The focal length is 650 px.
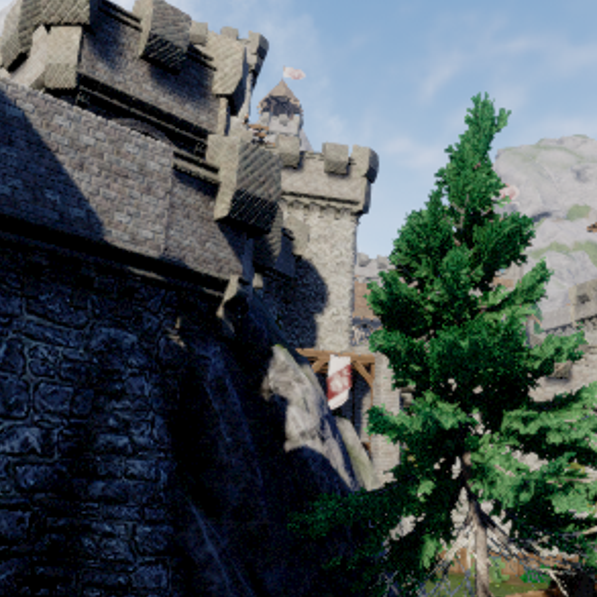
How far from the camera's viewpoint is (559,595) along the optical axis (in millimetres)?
10698

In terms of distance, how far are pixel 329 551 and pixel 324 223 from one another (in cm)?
2834

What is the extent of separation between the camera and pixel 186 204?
46.1ft

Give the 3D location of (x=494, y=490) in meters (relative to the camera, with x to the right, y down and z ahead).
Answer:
(3.15, 3.15, 11.04)

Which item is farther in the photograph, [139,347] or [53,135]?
[139,347]

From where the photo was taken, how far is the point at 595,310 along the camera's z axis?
65.8 meters

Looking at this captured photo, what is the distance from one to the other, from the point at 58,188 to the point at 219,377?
509 centimetres

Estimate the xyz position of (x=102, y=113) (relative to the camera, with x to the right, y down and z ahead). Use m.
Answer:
(-5.60, -5.26, 18.16)

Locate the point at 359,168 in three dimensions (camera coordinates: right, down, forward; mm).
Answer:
(3579, -8013, 41159)

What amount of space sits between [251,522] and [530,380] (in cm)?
597

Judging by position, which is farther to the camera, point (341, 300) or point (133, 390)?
point (341, 300)

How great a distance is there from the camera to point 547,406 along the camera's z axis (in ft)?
42.6

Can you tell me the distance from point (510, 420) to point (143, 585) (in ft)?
22.8

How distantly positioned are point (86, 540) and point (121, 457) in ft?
5.17

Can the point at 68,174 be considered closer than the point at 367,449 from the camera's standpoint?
Yes

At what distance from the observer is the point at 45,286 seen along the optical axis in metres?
12.0

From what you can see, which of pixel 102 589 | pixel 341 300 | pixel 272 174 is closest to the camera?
pixel 102 589

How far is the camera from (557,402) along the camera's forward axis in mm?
12921

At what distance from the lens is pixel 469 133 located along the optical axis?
532 inches

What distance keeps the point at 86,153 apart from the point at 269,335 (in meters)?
6.93

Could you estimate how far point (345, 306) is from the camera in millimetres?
39527

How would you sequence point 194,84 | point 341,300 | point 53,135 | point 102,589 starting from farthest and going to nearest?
point 341,300 → point 194,84 → point 53,135 → point 102,589

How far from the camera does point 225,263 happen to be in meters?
14.7
